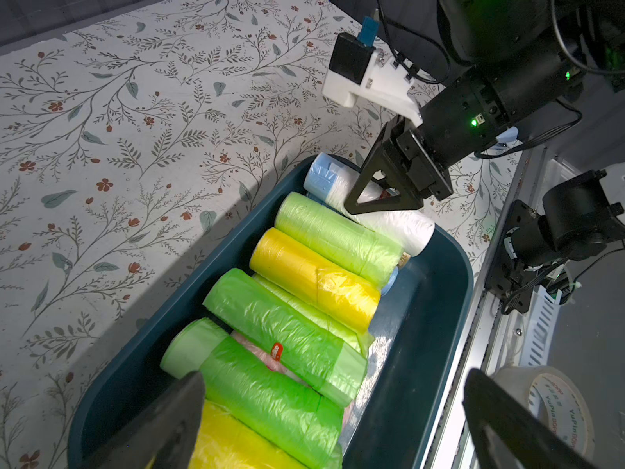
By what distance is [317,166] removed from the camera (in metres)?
0.28

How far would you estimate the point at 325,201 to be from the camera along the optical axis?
0.28 m

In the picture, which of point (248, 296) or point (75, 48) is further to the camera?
point (75, 48)

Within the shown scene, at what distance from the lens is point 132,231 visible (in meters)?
0.32

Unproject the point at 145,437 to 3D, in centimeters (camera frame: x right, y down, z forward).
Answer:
(-4.2, 4.8, 7.0)

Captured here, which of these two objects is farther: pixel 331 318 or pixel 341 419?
pixel 331 318

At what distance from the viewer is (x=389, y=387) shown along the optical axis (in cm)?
29.4

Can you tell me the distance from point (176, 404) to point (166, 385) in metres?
0.22

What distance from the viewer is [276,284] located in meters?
0.26

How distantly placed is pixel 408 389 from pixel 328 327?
115mm

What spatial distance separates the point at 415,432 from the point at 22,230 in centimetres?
43.8

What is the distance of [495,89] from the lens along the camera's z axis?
18.0 cm

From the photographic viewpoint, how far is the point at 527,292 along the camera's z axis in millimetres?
380

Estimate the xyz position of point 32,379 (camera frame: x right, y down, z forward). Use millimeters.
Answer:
(-248, 121, 253)

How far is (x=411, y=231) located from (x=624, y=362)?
17.34 inches

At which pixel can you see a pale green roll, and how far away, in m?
(334, 235), 0.266 m

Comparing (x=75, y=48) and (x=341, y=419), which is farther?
(x=75, y=48)

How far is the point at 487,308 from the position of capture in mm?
368
